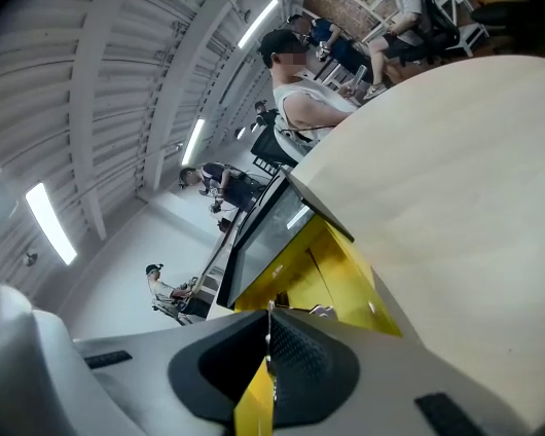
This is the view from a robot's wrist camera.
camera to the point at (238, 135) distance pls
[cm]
Depth: 497.7 centimetres.
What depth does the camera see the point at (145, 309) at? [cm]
It's roughly 198.1 centimetres from the lens.
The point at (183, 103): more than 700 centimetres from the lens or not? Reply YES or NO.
NO
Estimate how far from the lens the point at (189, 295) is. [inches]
74.7 inches or so.
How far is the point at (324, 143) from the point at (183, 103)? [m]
Estimated: 3.775 metres.
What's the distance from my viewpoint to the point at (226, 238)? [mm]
The depth is 1483 millimetres.
